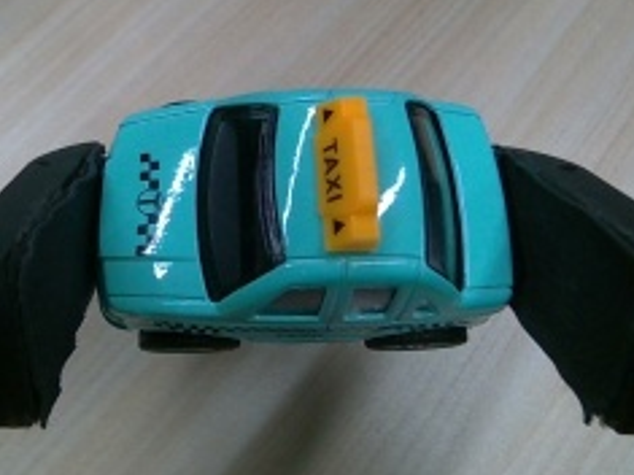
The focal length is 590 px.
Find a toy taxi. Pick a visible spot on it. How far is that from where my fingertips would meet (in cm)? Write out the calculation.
Where the fingertips would meet: at (298, 195), depth ≈ 11.4 cm
Toy taxi: at (303, 219), depth ≈ 7.7 cm
Forward = object depth - fingertip depth = 7.7 - 11.4 = -3.7 cm
Right of the fingertips ≈ -0.2 cm
Down from the fingertips ≈ 0.1 cm
Straight-line distance = √(forward² + right² + down²) = √((-3.7)² + (-0.2)² + 0.1²) = 3.7 cm
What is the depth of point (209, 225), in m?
0.08
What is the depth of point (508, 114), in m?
0.17
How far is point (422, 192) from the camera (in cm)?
8.1
